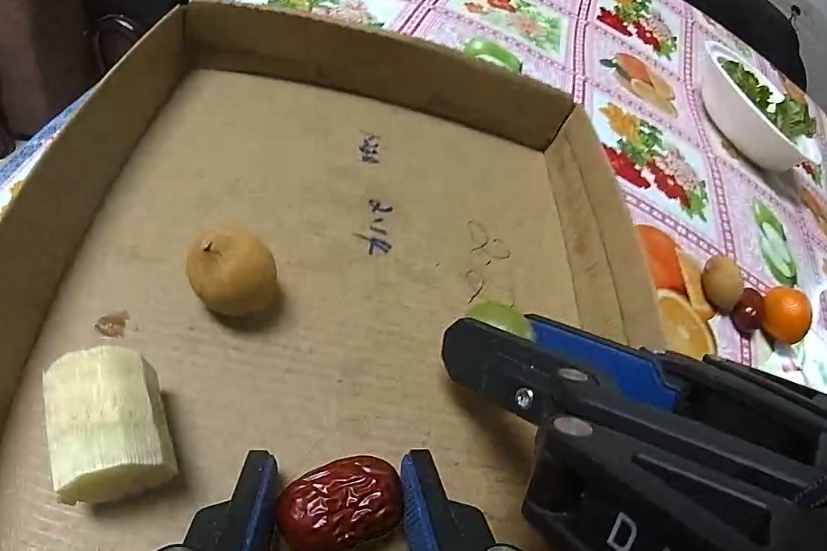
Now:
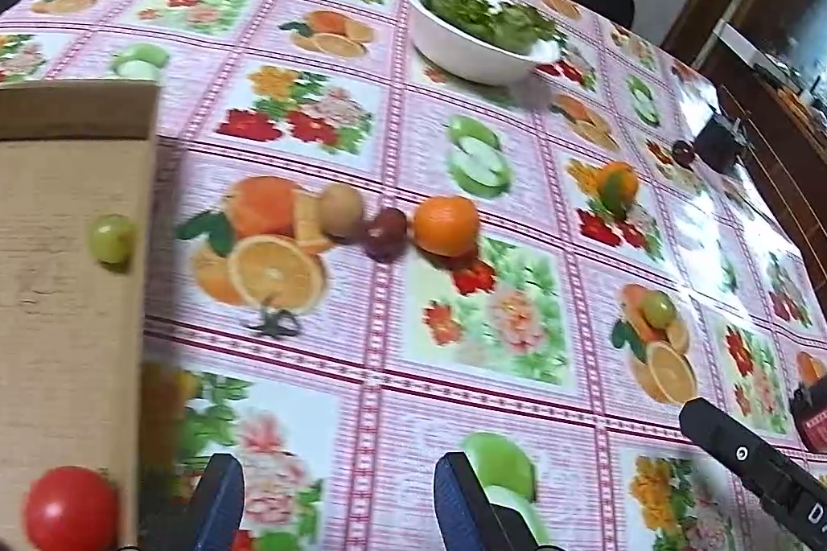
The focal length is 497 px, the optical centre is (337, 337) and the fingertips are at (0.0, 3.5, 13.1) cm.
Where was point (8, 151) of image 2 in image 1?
[388, 114]
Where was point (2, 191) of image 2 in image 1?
[399, 161]
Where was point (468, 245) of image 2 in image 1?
[800, 337]
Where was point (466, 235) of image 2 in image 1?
[803, 328]
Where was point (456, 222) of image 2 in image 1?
[799, 315]
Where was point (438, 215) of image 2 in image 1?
[786, 304]
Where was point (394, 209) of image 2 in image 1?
[753, 290]
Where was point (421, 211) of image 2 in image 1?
[772, 296]
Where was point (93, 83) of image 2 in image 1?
[495, 68]
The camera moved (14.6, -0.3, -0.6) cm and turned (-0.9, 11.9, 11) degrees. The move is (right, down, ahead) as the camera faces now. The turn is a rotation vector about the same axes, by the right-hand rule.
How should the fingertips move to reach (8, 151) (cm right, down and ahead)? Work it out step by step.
In image 1: (388, 114)
Lens distortion: too large to triangulate
Depth ≈ 22.4 cm
Right of the camera ≈ -18.8 cm
Down from the camera ≈ -10.6 cm
Offset = (right, down, depth) - fingertips = (-18.8, -10.6, 22.4) - (0.0, 3.5, 13.1) = (-18.8, -14.1, 9.3) cm
Between the fingers? no
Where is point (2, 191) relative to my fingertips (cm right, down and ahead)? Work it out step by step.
In image 1: (399, 161)
Lens distortion: too large to triangulate
Depth ≈ 20.9 cm
Right of the camera ≈ -17.6 cm
Down from the camera ≈ -7.6 cm
Offset = (right, down, depth) - fingertips = (-17.6, -7.6, 20.9) - (0.0, 3.5, 13.1) = (-17.6, -11.1, 7.8) cm
Between the fingers? no
